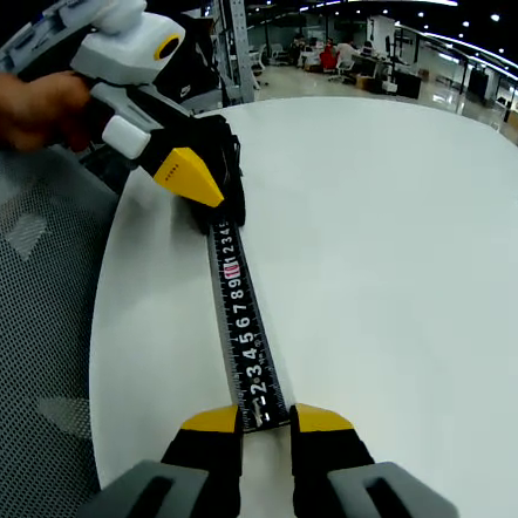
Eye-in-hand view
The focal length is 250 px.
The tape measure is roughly 1.0 inches across.
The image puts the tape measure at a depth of 4.7 inches.
